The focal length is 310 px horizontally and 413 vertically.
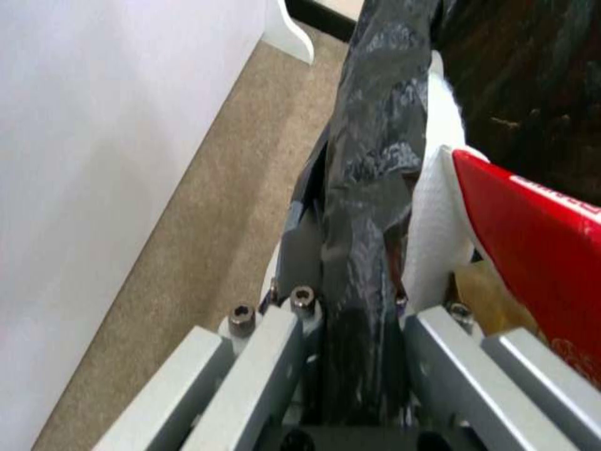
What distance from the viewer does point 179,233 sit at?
20.31 inches

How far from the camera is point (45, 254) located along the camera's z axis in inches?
11.61

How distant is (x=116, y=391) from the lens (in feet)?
1.355

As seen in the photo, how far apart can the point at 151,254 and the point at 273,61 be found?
0.440m

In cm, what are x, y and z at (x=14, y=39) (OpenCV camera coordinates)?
(-20.2, -9.8, 21.5)

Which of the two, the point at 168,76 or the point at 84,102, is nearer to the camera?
the point at 84,102

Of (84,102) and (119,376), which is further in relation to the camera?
(119,376)

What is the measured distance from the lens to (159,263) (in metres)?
0.490

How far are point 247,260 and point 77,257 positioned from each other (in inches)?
9.50

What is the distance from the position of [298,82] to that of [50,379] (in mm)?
604

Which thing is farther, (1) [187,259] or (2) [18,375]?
(1) [187,259]

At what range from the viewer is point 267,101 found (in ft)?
2.228

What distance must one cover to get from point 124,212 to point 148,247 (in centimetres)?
10.4

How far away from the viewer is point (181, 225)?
0.522 metres

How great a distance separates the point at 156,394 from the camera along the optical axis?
0.214 feet

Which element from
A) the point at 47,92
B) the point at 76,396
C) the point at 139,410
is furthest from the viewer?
the point at 76,396

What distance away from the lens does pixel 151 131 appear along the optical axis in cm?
40.5

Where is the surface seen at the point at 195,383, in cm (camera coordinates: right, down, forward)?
(-2.4, 2.7, 7.0)

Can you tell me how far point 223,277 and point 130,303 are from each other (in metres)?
0.138

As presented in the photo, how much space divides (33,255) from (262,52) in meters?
0.575

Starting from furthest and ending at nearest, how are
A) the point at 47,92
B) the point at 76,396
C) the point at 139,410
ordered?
the point at 76,396
the point at 47,92
the point at 139,410

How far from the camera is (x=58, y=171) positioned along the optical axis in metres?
0.281

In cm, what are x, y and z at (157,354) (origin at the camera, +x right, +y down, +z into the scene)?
(-20.6, 13.9, 43.9)
